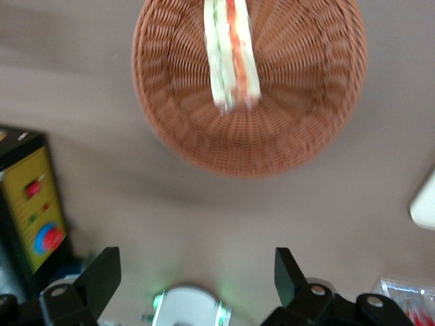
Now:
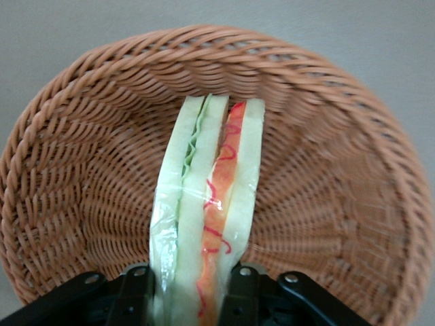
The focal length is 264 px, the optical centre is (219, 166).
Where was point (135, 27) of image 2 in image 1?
out of view
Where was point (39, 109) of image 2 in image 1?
[141, 23]
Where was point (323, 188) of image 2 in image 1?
[300, 18]
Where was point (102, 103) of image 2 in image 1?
[166, 11]
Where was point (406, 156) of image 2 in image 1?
out of view
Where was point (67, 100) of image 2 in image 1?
[151, 13]
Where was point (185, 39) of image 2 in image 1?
out of view
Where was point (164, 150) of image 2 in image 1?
[204, 31]
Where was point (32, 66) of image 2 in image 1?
[122, 12]
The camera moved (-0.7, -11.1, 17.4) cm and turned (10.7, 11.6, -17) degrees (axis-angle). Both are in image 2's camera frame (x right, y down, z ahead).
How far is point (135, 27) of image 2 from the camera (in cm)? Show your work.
Same point in image 1: out of view, so can't triangulate
Estimated depth ≈ 18.7 cm
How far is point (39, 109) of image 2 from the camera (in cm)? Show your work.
Same point in image 1: (141, 23)
Lens distortion: small
With the camera's turn undone = (141, 23) rotated by (-10.7, -11.6, 17) degrees = (128, 51)
Disparity in x = 128 − 39 = 89 px
Pixels from centre = 128 − 219 = -91 px
Depth = (focal length × move right − pixels from centre × move ahead) / disparity = (264 × (-0.7) − (-91) × 17.4) / 89 = (-184.8 − (-1583.4)) / 89 = 1398.6 / 89 = 15.7 cm
